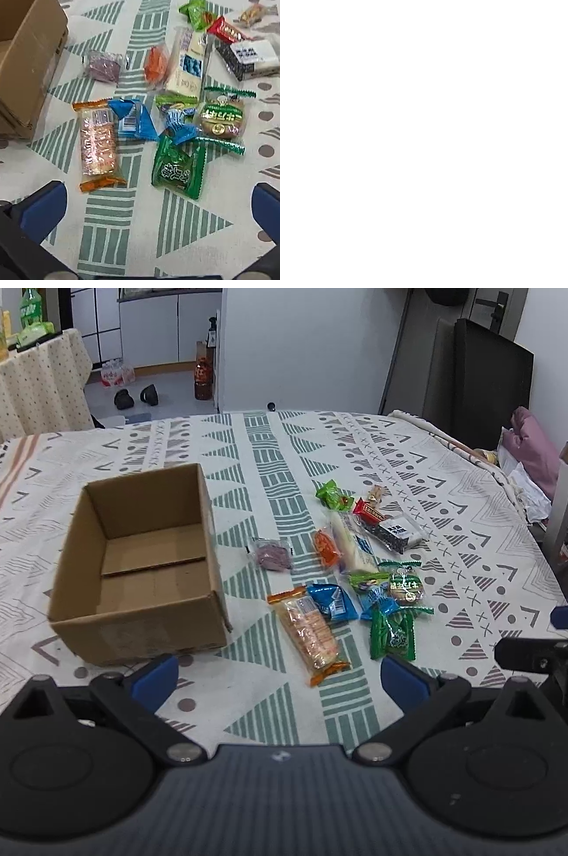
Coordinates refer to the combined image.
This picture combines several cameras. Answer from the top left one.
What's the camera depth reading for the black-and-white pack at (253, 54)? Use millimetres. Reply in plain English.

Its depth is about 395 mm.

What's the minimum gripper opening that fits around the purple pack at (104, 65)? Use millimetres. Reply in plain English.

About 52 mm.

